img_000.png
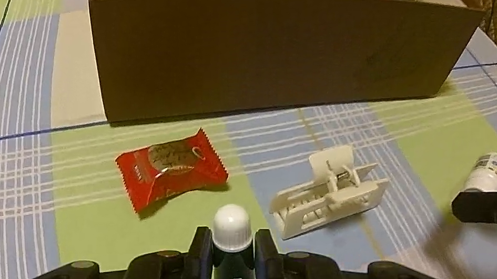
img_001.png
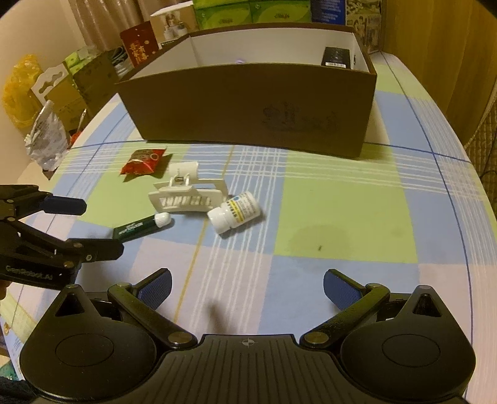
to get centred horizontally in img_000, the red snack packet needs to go right.
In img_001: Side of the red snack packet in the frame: left.
